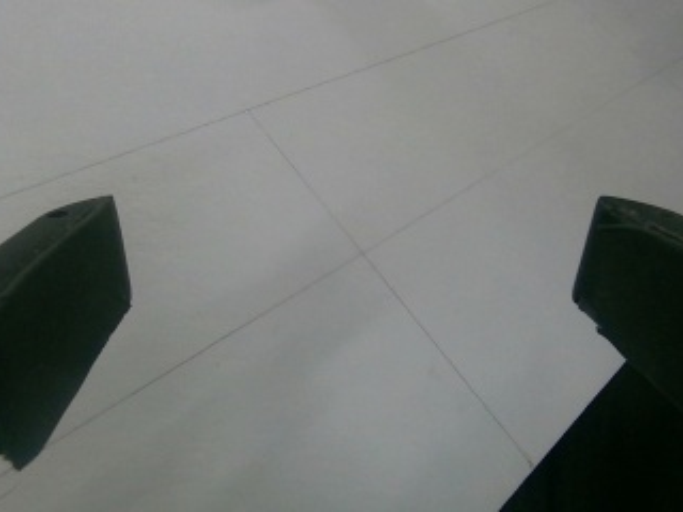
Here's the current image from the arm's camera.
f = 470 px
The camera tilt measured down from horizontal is 57 degrees.
